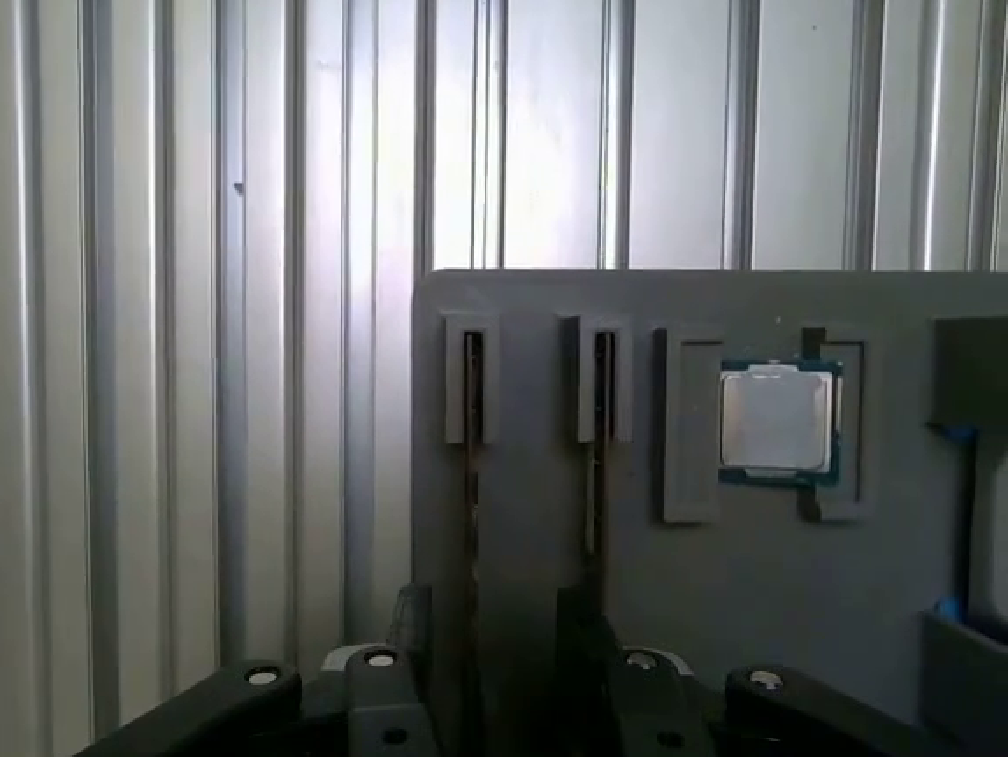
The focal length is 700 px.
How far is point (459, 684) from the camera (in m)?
0.210
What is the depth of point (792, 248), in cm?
21.5
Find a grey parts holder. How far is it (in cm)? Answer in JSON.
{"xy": [815, 580], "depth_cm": 21.4}
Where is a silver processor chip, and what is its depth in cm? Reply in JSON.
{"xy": [775, 404], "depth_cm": 20.2}
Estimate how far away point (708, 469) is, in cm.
20.4
